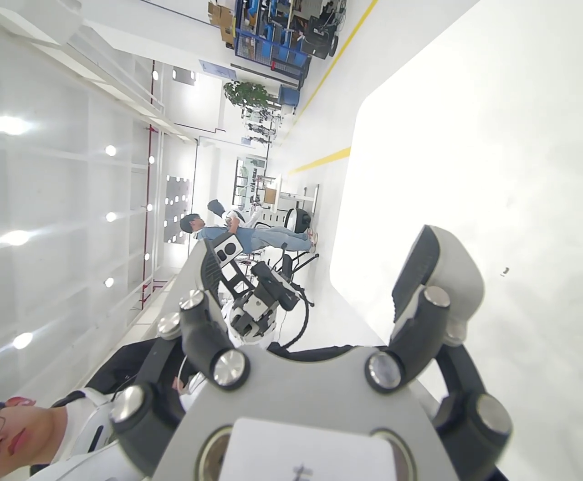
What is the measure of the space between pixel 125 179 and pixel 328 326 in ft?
19.975

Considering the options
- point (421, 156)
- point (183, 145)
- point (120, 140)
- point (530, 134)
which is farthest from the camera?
point (183, 145)

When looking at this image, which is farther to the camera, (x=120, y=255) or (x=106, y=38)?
(x=120, y=255)

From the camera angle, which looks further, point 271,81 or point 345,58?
point 271,81

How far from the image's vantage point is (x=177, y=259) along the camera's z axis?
6445 mm

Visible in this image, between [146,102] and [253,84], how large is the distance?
2.546 m

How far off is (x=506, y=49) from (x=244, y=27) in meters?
5.106

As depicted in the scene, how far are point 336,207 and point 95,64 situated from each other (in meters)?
5.082

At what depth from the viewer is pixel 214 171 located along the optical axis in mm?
6462

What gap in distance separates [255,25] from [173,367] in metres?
5.231

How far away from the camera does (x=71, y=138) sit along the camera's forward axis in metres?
3.808

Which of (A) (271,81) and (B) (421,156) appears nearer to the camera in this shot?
(B) (421,156)

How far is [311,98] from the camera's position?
3.904m

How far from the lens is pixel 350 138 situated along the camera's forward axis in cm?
218.0

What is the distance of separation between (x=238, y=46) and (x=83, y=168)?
154.84 inches

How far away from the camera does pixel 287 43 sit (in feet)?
12.544

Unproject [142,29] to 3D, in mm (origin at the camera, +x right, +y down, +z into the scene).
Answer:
(-2982, -3497, 3630)

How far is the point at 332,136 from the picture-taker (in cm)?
269.9

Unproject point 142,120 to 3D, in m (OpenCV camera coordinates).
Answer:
(-4.546, -2.835, 5.541)

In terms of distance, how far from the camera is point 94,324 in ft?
14.850

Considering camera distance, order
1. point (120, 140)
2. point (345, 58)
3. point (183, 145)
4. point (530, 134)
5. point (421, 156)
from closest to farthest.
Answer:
point (530, 134) < point (421, 156) < point (345, 58) < point (120, 140) < point (183, 145)

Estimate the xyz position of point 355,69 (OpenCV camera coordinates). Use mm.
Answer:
(519, -1735, 2270)

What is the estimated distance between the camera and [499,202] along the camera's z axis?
0.809 feet
